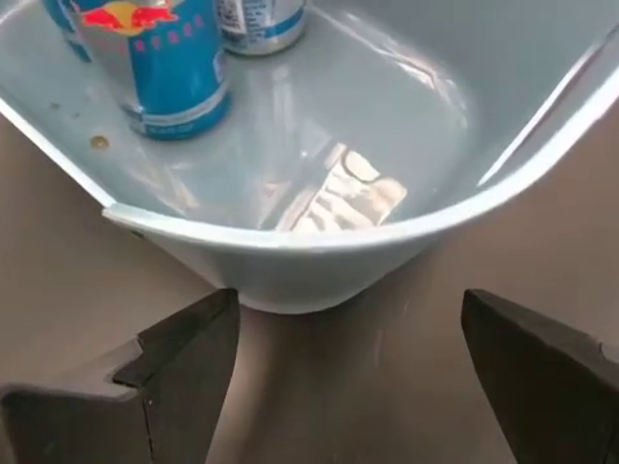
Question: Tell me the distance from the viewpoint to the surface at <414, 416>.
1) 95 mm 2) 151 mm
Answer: 2)

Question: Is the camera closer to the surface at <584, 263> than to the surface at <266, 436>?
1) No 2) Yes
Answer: 1)

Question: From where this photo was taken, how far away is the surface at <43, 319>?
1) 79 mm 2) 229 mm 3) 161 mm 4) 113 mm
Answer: 3)

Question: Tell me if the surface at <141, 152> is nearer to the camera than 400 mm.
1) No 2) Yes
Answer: 2)

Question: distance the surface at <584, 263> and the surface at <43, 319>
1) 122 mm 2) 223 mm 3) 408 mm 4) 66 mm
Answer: 2)

